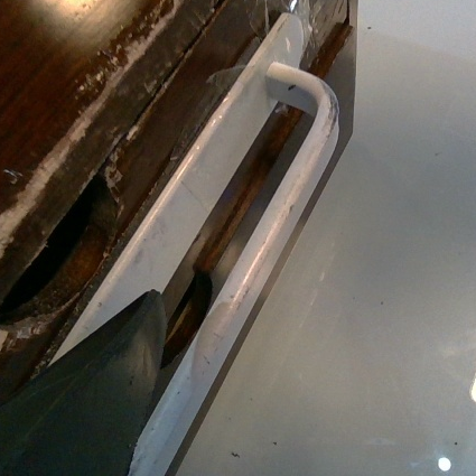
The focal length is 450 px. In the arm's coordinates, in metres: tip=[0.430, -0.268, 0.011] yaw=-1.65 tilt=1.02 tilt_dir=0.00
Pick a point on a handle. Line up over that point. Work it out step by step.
Handle: pixel (292, 86)
Going straight down, the gripper lands at: (350, 393)
Error right in the image ≈ -0.014 m
Error up in the image ≈ 0.080 m
Image right, in the arm's axes = (cos(yaw), sin(yaw)) = (cos(-1.65), sin(-1.65)) = (-0.079, -0.997)
Image up, in the arm's axes = (-sin(yaw), cos(yaw)) = (0.997, -0.079)
Move = error right × image right + error up × image up = -0.014 × (-0.079, -0.997) + 0.080 × (0.997, -0.079) = (0.081, 0.008) m
Target = tip + move = (0.430, -0.268) + (0.081, 0.008) = (0.511, -0.260) m
Distance to move = √(0.081² + 0.008²) = 0.081 m
Lined up before the move (within 0.02 m)? 0.081 ≥ 0.02, so no
